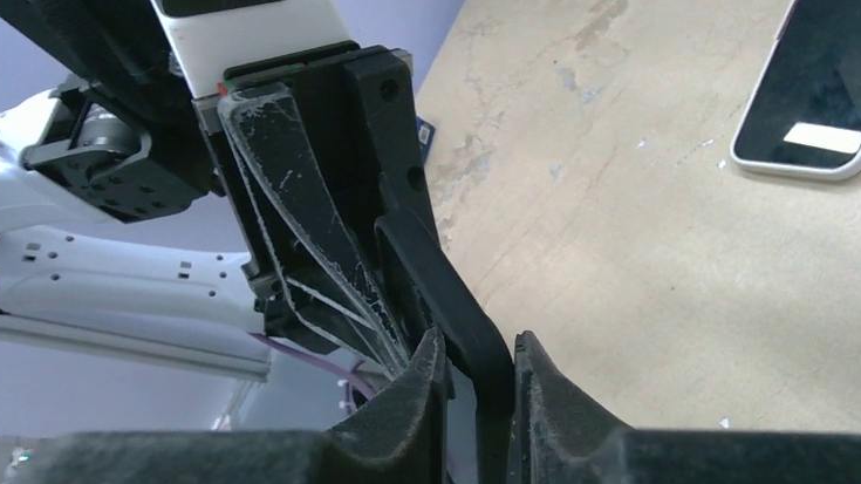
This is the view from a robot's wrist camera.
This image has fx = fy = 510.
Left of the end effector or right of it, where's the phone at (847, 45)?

right

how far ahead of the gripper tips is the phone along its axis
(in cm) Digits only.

19.8

